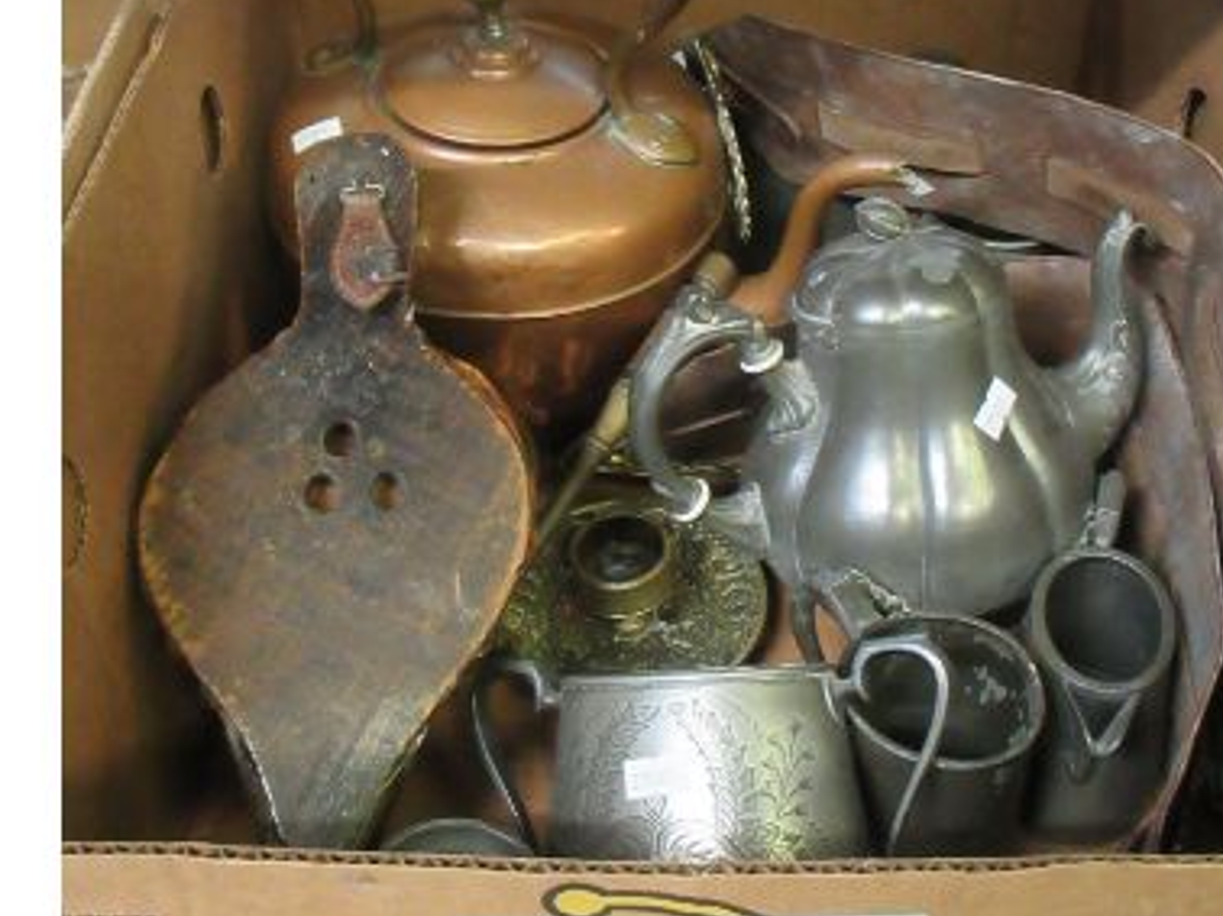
1. width of the pewter teapot?
A. 0.037 metres
B. 0.220 metres
C. 0.067 metres
D. 0.121 metres
B
2. For a 0.3 metres opening, is the bellows wooden paddle narrow enough?
A. No
B. Yes
B
